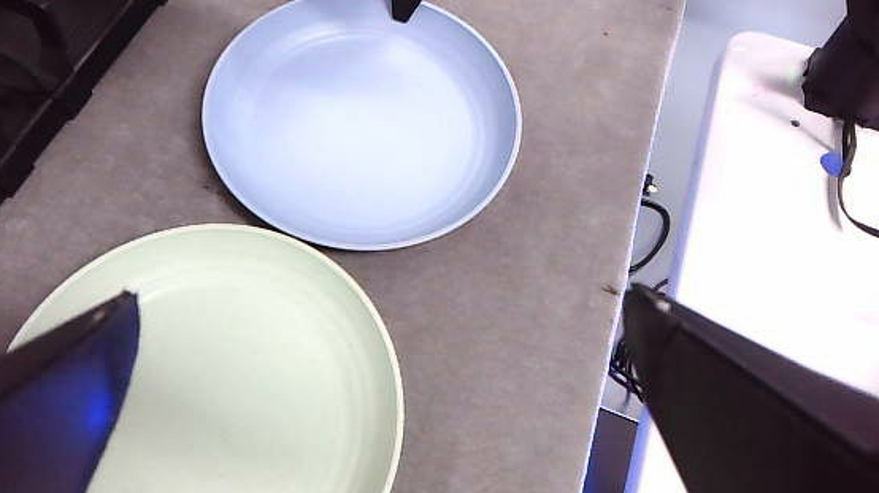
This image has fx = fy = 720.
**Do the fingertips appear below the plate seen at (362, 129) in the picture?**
Yes

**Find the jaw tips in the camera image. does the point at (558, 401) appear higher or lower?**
Lower

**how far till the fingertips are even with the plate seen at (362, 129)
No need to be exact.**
Roughly 13 inches

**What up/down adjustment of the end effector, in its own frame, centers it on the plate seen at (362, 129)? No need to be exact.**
Down: 3 inches

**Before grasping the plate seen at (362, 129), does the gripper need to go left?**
Yes

